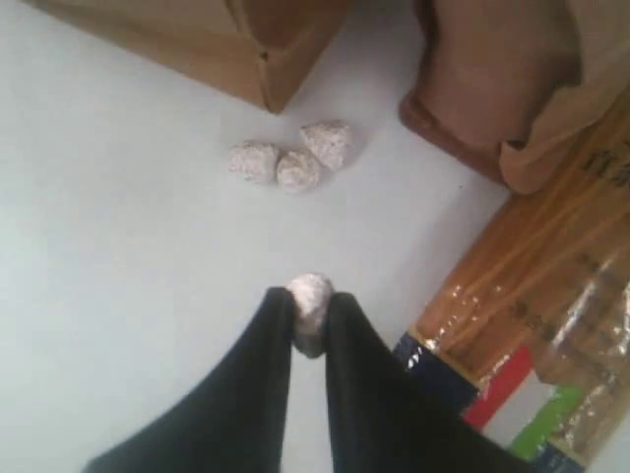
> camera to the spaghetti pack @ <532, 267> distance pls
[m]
The camera is 0.177 m from the spaghetti pack @ <532, 267>.
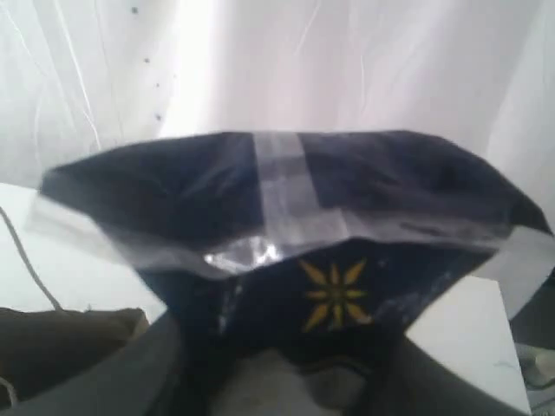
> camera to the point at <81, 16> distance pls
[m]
The camera is 0.646 m from the point at <81, 16>.
